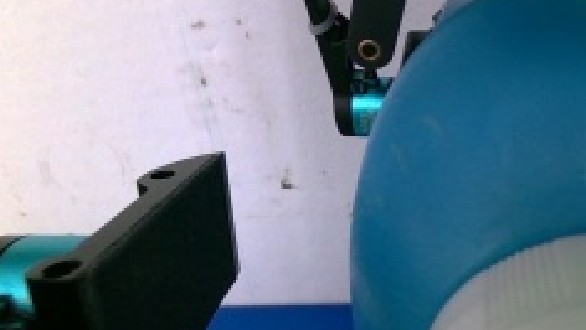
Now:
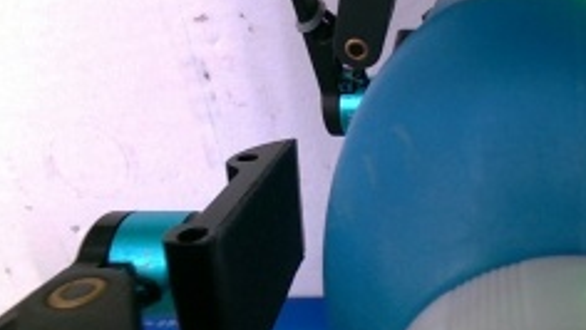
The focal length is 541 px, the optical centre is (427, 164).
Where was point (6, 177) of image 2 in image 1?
[0, 183]
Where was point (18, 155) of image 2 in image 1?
[13, 161]
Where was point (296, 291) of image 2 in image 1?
[292, 298]
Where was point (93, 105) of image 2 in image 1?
[89, 111]
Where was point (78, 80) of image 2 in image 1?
[74, 86]
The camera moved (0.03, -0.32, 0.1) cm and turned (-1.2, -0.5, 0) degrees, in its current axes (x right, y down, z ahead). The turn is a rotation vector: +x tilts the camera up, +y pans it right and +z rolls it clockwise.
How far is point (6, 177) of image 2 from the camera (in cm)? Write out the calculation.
Same point in image 1: (0, 183)
Lens distortion: small
Without the rotation = (0, 183) rotated by (1.2, 0.5, 0) degrees = (8, 172)
Disparity in y = 172 - 177 = -5 px, too small to triangulate
Estimated depth ≈ 34.3 cm
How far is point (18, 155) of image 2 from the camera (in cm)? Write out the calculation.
Same point in image 1: (13, 161)
Lens distortion: small
Without the rotation = (13, 161) rotated by (1.2, 0.5, 0) degrees = (20, 150)
Disparity in y = 150 - 155 = -5 px, too small to triangulate
Estimated depth ≈ 33.6 cm
